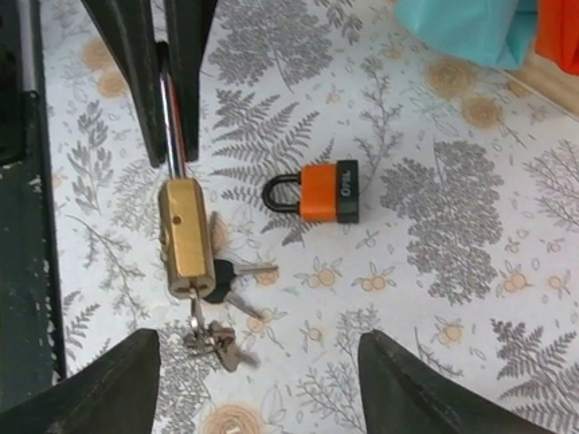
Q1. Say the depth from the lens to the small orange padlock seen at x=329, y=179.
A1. 42.3 cm

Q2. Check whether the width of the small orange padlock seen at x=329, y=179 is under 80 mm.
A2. yes

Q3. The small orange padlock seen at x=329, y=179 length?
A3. 7.3 cm

